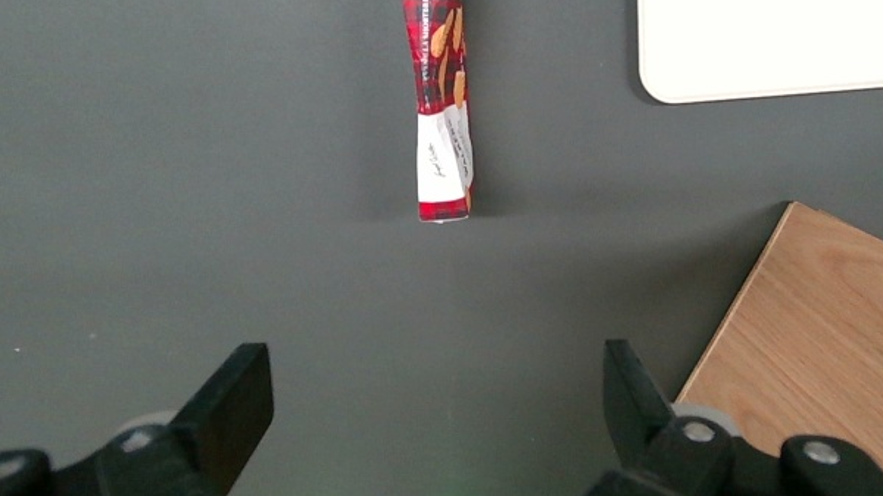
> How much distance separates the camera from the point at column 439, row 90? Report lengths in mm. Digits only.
451
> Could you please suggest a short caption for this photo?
Gripper above a grey tabletop
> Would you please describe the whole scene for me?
A black two-fingered gripper reaches in from the bottom of the view over a plain grey surface. A slim red plaid packet with pictures of almonds lies near the top, partly out of frame. A white object with a rounded corner is at the top right, and a light brown wood-grained object is at the lower right.
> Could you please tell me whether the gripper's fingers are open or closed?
The gripper's fingers are open, with a wide gap between them.
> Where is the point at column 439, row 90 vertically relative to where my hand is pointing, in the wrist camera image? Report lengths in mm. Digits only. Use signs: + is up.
+61
